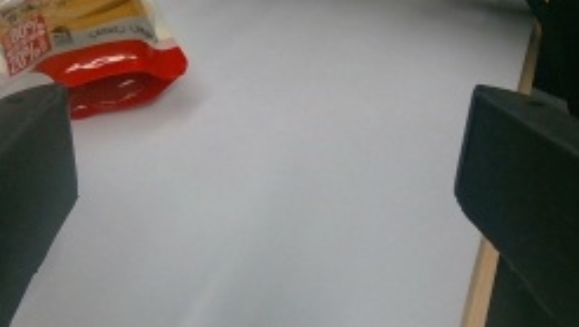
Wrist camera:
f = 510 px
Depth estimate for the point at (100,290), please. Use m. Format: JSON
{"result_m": 0.175}
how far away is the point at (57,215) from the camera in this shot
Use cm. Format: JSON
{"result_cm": 9.1}
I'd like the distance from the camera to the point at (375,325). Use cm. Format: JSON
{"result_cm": 19.8}
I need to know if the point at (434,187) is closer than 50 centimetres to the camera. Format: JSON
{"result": true}
